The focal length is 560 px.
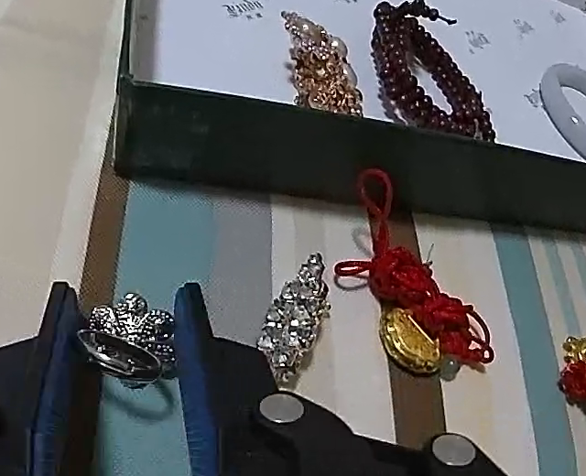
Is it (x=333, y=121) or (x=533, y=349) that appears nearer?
(x=333, y=121)

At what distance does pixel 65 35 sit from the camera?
0.179 m

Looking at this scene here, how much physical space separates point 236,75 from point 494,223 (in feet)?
0.353

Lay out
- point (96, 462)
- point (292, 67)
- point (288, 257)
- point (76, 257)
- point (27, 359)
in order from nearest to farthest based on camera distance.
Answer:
point (27, 359)
point (96, 462)
point (76, 257)
point (288, 257)
point (292, 67)

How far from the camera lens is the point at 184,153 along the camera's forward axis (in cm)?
14.8

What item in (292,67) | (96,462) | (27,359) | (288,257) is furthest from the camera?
(292,67)

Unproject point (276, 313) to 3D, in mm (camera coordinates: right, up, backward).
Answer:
(-4, -19, -142)

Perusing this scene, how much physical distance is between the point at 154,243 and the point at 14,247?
37 mm

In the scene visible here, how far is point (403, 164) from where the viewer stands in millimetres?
161

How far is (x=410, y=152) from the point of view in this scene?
157mm

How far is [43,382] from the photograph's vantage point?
0.084 metres

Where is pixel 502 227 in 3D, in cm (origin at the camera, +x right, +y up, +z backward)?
(7.7, 0.2, -19.7)

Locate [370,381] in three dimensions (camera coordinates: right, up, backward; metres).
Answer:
(0.022, -0.038, -0.147)

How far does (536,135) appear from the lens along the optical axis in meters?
0.240

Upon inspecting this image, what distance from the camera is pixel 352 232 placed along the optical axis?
17.2 centimetres

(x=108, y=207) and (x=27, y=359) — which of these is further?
(x=108, y=207)

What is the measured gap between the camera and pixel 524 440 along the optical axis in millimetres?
152

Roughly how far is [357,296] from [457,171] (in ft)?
0.156

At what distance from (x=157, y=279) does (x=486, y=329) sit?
0.322 feet

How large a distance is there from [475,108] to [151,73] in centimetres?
12.8

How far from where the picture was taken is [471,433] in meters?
0.148

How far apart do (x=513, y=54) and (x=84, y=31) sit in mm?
220

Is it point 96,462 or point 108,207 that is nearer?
point 96,462
